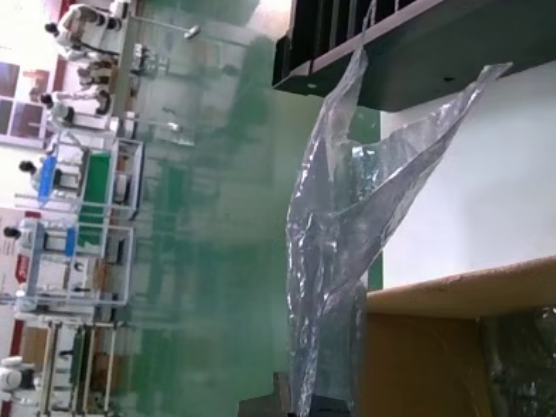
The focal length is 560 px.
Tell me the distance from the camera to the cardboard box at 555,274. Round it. 30 centimeters
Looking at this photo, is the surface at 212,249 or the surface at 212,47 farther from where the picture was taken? the surface at 212,47
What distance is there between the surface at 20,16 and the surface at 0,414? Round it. 528 centimeters
